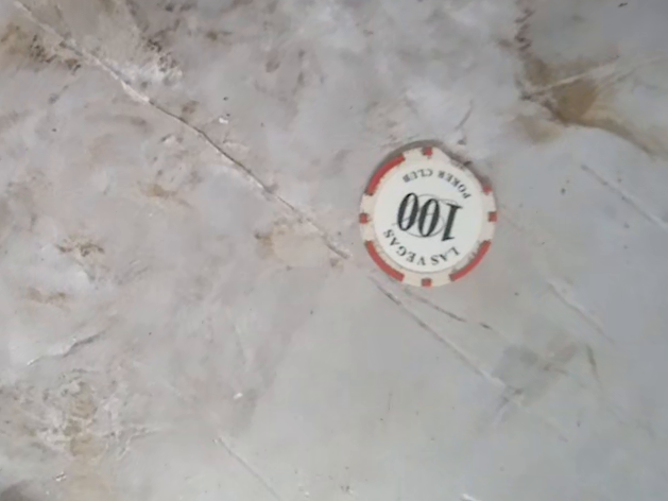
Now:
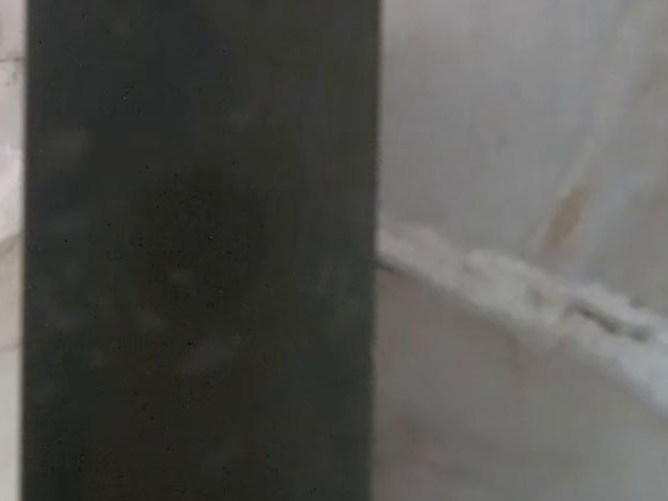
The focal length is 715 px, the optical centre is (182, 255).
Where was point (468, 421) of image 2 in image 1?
out of view
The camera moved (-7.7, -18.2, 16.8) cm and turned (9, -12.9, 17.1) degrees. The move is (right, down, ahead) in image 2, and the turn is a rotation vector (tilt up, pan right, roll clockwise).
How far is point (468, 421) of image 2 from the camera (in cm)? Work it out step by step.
In image 1: out of view, so can't triangulate
Depth by eye ≈ 10.0 cm
